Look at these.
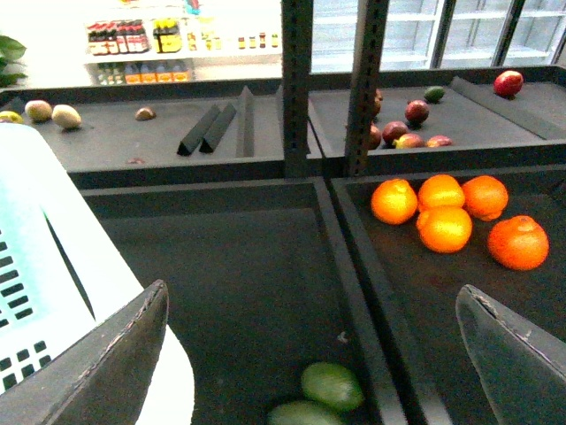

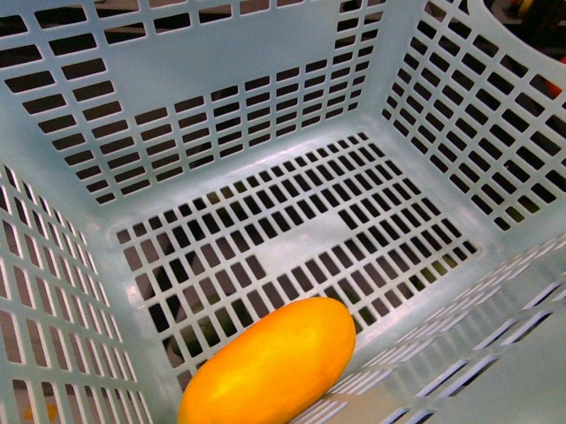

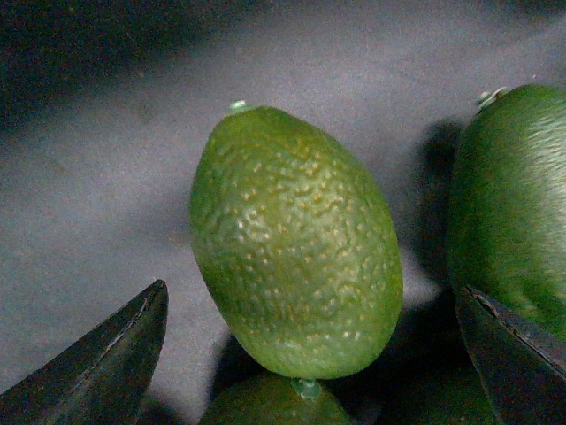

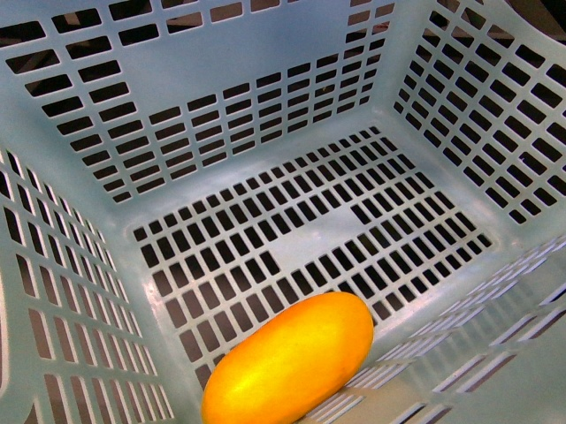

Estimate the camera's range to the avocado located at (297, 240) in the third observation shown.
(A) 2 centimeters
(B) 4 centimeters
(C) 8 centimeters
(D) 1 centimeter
(C) 8 centimeters
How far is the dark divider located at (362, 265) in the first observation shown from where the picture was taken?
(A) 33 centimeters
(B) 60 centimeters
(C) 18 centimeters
(B) 60 centimeters
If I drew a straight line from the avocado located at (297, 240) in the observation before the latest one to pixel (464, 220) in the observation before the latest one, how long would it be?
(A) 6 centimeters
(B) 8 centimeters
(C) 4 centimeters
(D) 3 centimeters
(A) 6 centimeters
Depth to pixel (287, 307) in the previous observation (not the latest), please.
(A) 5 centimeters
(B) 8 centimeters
(B) 8 centimeters
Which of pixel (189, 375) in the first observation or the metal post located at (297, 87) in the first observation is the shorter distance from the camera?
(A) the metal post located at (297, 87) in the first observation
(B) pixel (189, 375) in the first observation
(B) pixel (189, 375) in the first observation
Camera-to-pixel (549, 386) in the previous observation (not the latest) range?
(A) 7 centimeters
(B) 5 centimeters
(A) 7 centimeters
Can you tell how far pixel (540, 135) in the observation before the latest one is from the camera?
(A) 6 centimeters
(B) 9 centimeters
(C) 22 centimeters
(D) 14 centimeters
(B) 9 centimeters
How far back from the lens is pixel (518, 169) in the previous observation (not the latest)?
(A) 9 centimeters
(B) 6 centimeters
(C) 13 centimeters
(A) 9 centimeters
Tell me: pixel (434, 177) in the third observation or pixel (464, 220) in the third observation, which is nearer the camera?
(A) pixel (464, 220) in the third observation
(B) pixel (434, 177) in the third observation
(A) pixel (464, 220) in the third observation
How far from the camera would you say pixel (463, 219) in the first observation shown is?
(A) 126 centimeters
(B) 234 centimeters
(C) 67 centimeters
(C) 67 centimeters
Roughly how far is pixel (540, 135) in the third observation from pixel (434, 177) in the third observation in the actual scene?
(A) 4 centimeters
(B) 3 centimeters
(A) 4 centimeters
